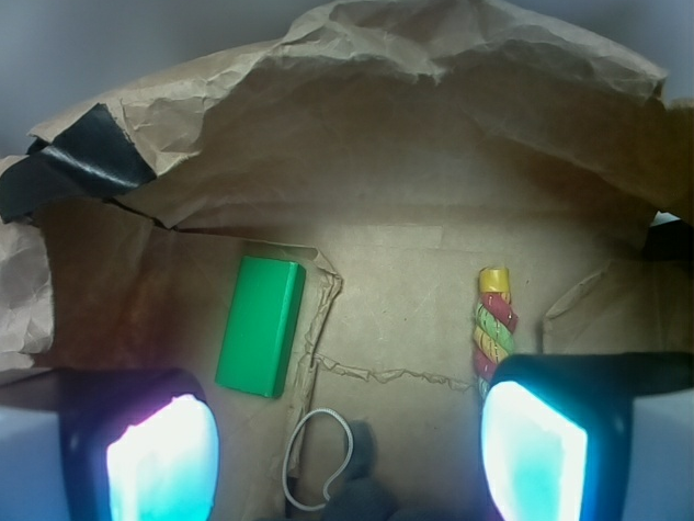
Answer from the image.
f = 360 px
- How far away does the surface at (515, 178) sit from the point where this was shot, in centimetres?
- 15.5 centimetres
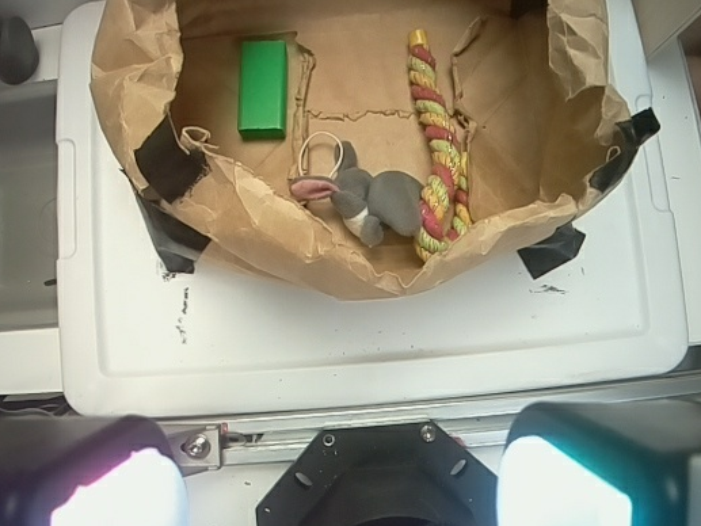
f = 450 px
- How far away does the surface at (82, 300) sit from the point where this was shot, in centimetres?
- 28.9 centimetres
